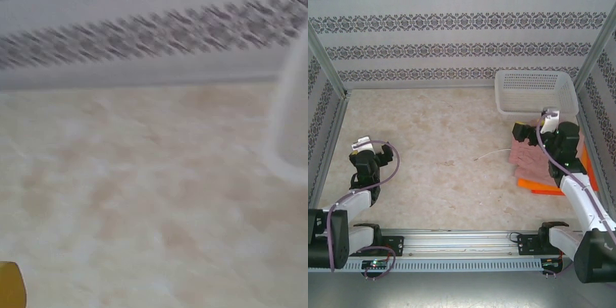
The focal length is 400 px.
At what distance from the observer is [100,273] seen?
0.426 meters

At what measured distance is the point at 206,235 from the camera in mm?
401

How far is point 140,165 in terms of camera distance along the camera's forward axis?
20.40 inches

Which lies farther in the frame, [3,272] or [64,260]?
[64,260]

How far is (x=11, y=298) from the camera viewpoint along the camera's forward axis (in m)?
0.097

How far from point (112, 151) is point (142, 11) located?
206 mm

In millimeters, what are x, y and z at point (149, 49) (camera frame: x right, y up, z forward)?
(-6, 163, 626)

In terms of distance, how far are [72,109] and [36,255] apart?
10.99 inches

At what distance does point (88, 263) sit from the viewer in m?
0.442

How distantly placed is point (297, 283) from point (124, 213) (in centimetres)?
21.2

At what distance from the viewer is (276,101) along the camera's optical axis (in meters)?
0.333

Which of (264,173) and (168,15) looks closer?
(264,173)

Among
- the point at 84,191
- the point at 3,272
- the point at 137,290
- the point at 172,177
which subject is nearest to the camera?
the point at 3,272

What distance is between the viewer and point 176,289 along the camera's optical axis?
376 mm

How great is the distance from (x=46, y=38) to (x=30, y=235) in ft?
1.171

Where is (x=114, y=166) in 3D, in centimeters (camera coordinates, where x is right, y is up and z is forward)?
(-4.9, -1.6, 53.7)

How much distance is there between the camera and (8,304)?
0.314 feet

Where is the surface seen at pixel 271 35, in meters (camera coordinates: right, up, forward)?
(0.156, 0.159, 0.511)

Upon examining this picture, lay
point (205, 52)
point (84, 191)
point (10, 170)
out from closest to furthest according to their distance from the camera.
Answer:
point (84, 191) → point (205, 52) → point (10, 170)

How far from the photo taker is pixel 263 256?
0.359 metres

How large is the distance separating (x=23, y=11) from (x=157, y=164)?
0.377m

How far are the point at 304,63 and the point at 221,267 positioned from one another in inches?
8.14

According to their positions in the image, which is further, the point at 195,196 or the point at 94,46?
the point at 94,46
